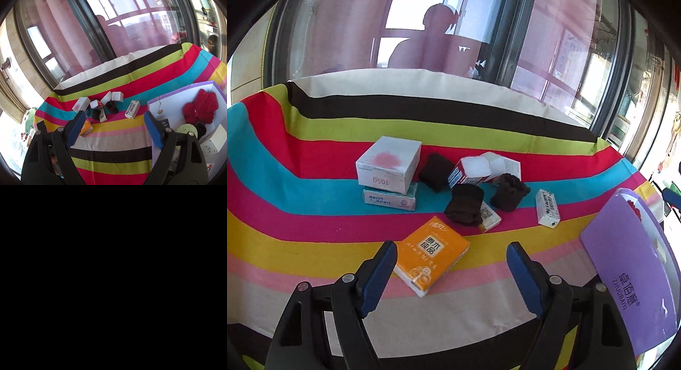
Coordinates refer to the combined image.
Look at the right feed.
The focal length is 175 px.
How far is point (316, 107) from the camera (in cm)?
20.9
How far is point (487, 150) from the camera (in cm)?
32.0
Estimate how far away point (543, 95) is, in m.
0.441
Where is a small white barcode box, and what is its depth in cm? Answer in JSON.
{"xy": [547, 208], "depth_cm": 26.2}
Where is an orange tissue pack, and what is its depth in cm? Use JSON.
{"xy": [433, 253], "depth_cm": 15.8}
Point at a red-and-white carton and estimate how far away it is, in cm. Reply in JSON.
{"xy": [468, 171], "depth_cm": 21.3}
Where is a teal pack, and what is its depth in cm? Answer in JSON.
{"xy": [392, 199], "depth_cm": 21.3}
